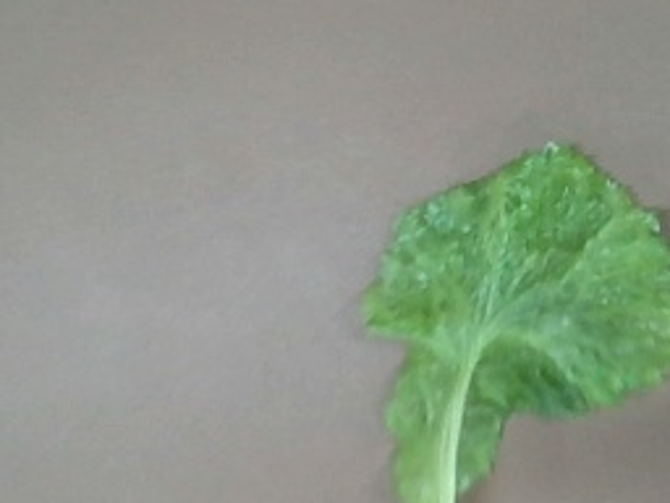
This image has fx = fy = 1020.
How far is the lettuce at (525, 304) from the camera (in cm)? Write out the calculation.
Physical span ≈ 14.0 cm
Edges: (386, 420), (642, 208)
Apparent span = √((642 - 386)² + (420 - 208)²) = 332 px
Depth = focal length · physical span / apparent span = 1020 · 14.0 / 332 = 43.0 cm
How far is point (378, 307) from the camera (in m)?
0.44
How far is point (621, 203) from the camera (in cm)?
41.5
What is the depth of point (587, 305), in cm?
41.3
